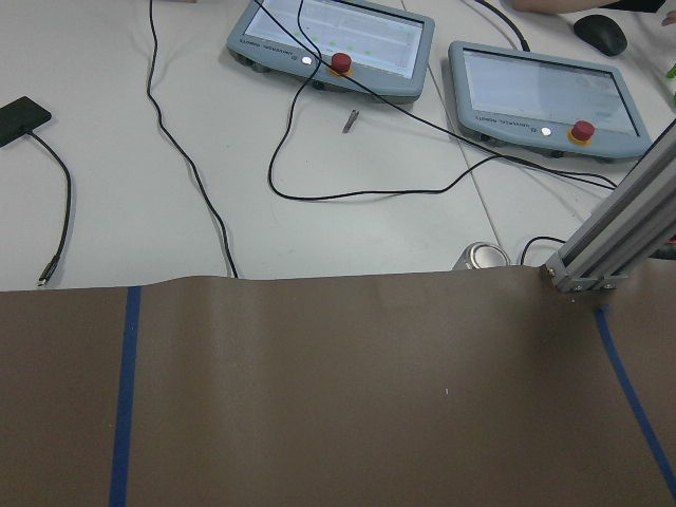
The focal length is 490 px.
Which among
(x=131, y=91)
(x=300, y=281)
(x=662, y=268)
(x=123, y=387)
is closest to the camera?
(x=123, y=387)

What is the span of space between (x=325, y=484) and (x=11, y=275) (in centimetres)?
38.7

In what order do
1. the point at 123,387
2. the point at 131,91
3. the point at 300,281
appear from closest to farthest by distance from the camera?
the point at 123,387 → the point at 300,281 → the point at 131,91

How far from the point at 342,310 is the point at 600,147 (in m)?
0.52

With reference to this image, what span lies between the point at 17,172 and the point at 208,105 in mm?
251

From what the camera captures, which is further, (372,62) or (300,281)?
(372,62)

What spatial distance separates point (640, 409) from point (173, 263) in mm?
464

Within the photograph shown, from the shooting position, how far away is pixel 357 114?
2.339ft

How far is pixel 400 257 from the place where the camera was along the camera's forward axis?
58.6 centimetres

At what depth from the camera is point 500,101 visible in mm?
735

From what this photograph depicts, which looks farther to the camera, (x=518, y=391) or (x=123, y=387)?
(x=518, y=391)

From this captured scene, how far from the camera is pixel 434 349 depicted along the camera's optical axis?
40.5 cm

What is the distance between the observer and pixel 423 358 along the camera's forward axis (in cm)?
39.8

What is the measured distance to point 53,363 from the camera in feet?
1.15

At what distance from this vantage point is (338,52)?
2.441 feet

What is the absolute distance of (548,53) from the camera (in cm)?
89.5

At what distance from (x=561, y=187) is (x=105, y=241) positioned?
600 mm

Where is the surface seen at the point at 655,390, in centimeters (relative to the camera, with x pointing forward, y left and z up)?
(41.6, -27.0, -11.5)

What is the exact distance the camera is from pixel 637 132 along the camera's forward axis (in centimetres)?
74.1

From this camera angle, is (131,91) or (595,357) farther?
(131,91)

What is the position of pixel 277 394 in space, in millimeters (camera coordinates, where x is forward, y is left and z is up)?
(364, 45, -103)

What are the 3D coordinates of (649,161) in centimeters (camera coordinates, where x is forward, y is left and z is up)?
(34.5, -22.0, 6.7)

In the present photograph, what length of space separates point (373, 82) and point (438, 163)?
154mm
